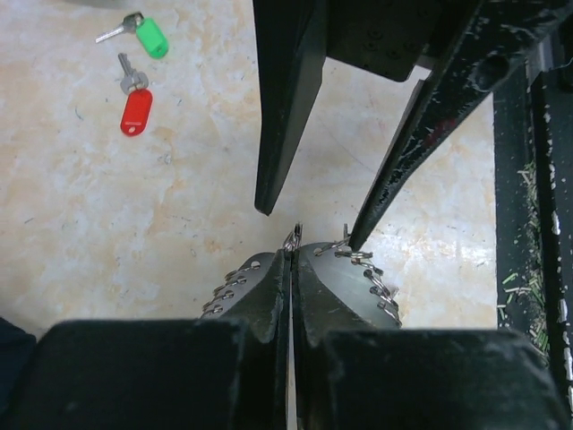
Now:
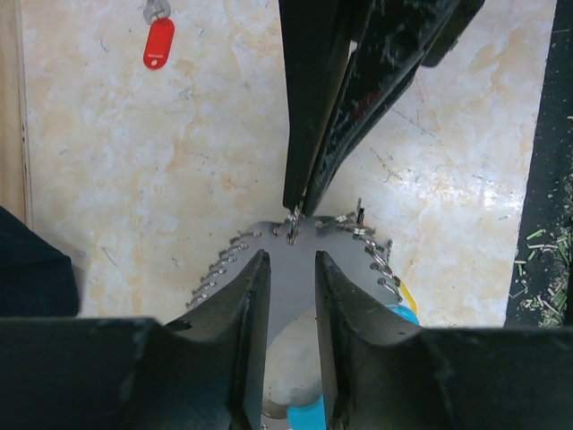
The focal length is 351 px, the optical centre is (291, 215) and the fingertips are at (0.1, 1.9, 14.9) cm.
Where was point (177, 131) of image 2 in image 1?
[156, 195]
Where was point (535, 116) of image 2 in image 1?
[493, 171]
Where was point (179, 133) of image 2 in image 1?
[158, 197]
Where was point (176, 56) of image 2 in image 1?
[155, 124]
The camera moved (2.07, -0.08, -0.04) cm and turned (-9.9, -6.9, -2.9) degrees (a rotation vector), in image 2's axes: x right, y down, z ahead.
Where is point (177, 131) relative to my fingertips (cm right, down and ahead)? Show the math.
In image 1: (156, 195)
Lens distortion: small
Corrected for the turn = (156, 195) rotated by (9.9, 6.9, 2.9) degrees = (202, 129)
Disparity in x = 202 - 177 = 25 px
Pixels from centre = 202 - 291 = -89 px
Depth = (focal length × move right - pixels from centre × move ahead) / disparity = (351 × 2.07 - (-89) × (-0.04)) / 25 = (726.57 - 3.56) / 25 = 723.01 / 25 = 28.9 cm
Right of the camera = (x - centre x) × depth / focal length = (177 - 291) × 28.9 / 351 = -9.4 cm
Down from the camera = (y - centre y) × depth / focal length = (131 - 215) × 28.9 / 351 = -6.9 cm
Offset = (right, down, depth) - fingertips = (-9.4, -6.9, 28.9) - (0.1, 1.9, 14.9) = (-9.5, -8.8, 14.0) cm
Between the fingers? no
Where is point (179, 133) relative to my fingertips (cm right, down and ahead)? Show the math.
In image 1: (158, 197)
Lens distortion: small
Corrected for the turn = (158, 197) rotated by (9.9, 6.9, 2.9) degrees = (204, 131)
Disparity in x = 204 - 179 = 25 px
Pixels from centre = 204 - 291 = -87 px
Depth = (focal length × move right - pixels from centre × move ahead) / disparity = (351 × 2.07 - (-87) × (-0.04)) / 25 = (726.57 - 3.48) / 25 = 723.09 / 25 = 28.9 cm
Right of the camera = (x - centre x) × depth / focal length = (179 - 291) × 28.9 / 351 = -9.2 cm
Down from the camera = (y - centre y) × depth / focal length = (133 - 215) × 28.9 / 351 = -6.8 cm
Offset = (right, down, depth) - fingertips = (-9.2, -6.8, 28.9) - (0.1, 1.9, 14.9) = (-9.3, -8.7, 14.0) cm
Between the fingers? no
